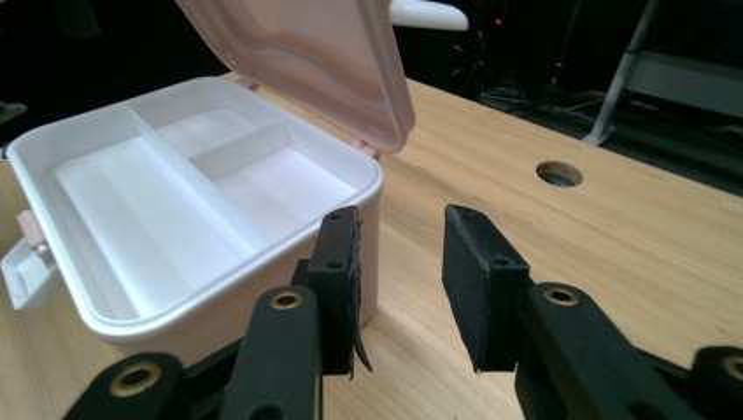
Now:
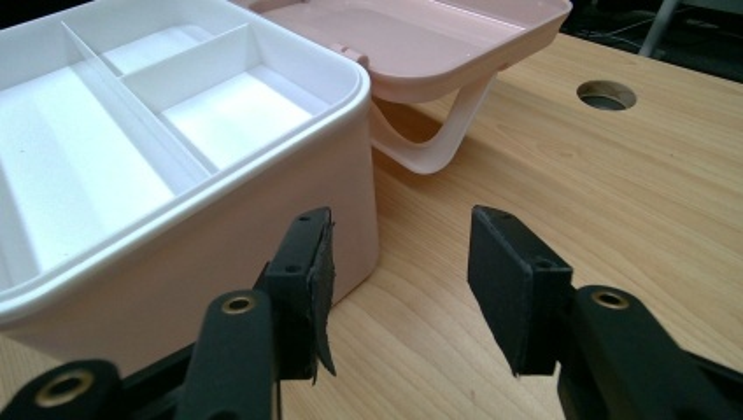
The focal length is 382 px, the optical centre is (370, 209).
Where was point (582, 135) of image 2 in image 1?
[540, 206]
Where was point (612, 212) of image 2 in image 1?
[564, 271]
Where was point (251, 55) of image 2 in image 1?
[282, 141]
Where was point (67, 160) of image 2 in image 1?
[139, 220]
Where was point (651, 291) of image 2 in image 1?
hidden
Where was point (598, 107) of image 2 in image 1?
[553, 183]
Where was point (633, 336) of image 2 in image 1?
on the gripper
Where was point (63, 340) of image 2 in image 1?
hidden
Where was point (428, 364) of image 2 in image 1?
[419, 395]
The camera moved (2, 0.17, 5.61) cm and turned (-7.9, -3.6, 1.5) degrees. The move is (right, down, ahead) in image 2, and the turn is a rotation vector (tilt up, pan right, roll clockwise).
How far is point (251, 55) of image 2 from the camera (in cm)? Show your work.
Same point in image 1: (282, 141)
Lens distortion: small
With the camera's turn undone = (282, 141) rotated by (7.9, 3.6, -1.5) degrees = (302, 88)
Shift in x = 302 - 251 = 51 px
Pixels from centre = 302 - 370 = -68 px
Depth = (focal length · move right - pixels from centre · move ahead) / shift = (382 · 2 - (-68) · 5.61) / 51 = (764 - (-381.48)) / 51 = 1145.48 / 51 = 22.5 cm
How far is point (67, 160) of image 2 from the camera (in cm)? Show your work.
Same point in image 1: (139, 220)
Lens distortion: small
With the camera's turn undone = (139, 220) rotated by (7.9, 3.6, -1.5) degrees = (169, 173)
Shift in x = 169 - 67 = 102 px
Pixels from centre = 169 - 370 = -201 px
Depth = (focal length · move right - pixels from centre · move ahead) / shift = (382 · 2 - (-201) · 5.61) / 102 = (764 - (-1127.61)) / 102 = 1891.61 / 102 = 18.5 cm
